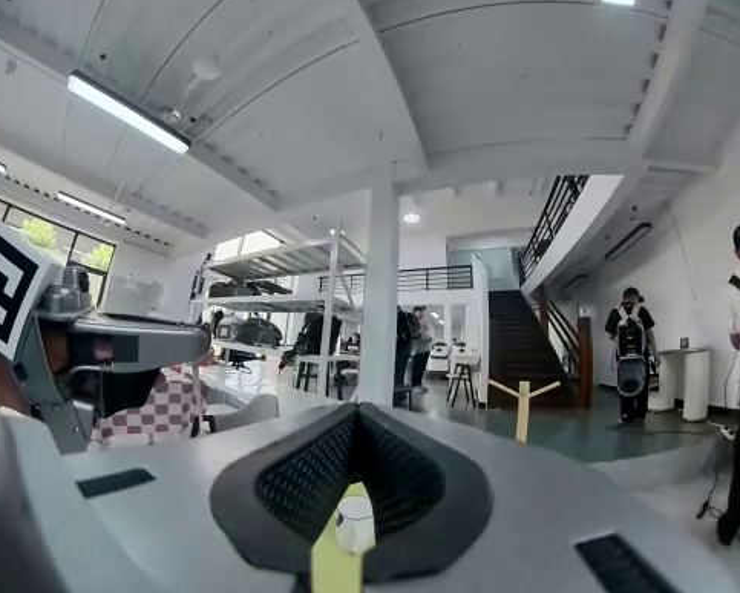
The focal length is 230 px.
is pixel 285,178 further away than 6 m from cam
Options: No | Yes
No
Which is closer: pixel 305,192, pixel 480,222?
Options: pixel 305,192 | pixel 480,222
pixel 305,192
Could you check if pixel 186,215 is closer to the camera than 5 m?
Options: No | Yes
Yes
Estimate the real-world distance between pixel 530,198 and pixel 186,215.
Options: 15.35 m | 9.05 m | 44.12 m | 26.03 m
9.05 m
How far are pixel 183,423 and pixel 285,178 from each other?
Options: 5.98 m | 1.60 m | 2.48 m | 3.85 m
2.48 m
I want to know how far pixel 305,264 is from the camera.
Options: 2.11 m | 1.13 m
2.11 m
